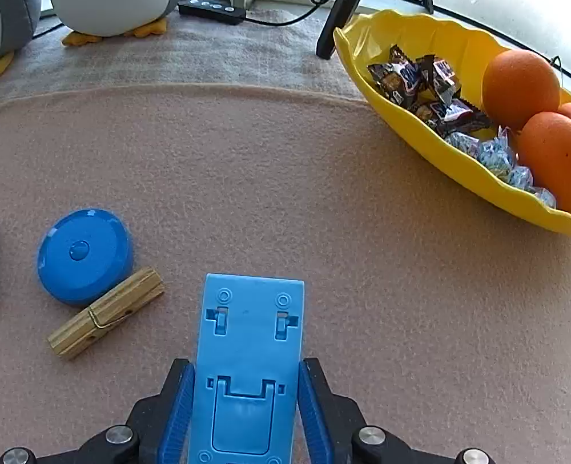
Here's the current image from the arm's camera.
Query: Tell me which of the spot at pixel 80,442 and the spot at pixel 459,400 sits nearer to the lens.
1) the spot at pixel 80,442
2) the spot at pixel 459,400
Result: 1
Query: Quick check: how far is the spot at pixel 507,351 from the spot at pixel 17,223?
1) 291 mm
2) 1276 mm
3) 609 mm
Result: 1
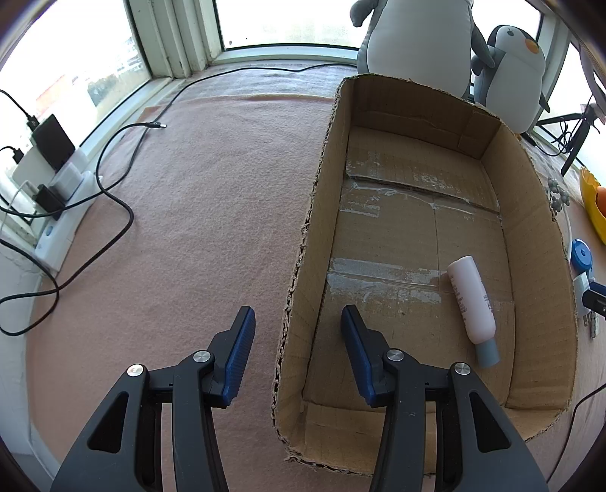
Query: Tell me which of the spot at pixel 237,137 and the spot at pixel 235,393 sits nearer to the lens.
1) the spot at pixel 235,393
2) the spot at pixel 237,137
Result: 1
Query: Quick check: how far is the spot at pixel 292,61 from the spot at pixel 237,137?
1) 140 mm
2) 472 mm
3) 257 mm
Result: 3
